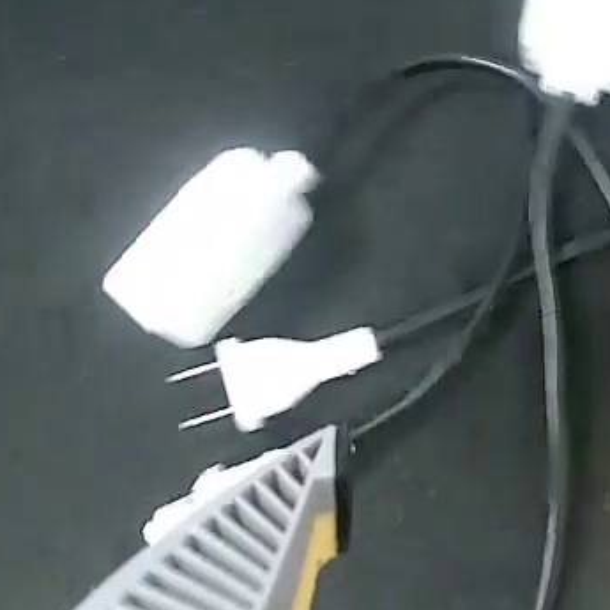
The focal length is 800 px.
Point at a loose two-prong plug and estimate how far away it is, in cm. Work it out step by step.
Position in the image: (280, 381)
Edges: (271, 338), (277, 412)
Size in the image = √((277 − 271)² + (412 − 338)²) = 74 px
Physical size ≈ 1.9 cm
Depth = focal length × physical size / size in the image = 800 × 1.9 / 74 = 20.5 cm
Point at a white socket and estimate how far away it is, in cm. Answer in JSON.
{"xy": [209, 243], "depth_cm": 19.7}
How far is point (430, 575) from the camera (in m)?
0.20
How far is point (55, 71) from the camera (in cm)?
24.5
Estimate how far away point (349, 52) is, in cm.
23.2
